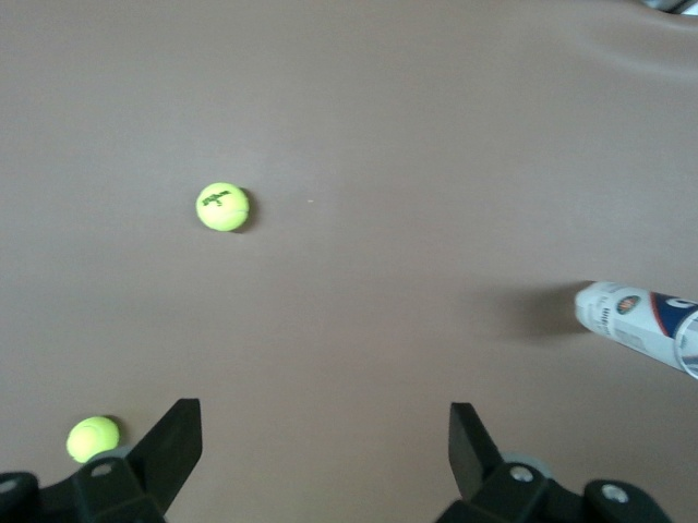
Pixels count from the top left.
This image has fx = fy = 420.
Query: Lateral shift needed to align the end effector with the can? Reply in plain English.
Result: In the left-right direction, the can is displaced from the claw by 32.2 cm to the right.
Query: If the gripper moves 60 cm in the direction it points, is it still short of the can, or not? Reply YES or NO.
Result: NO
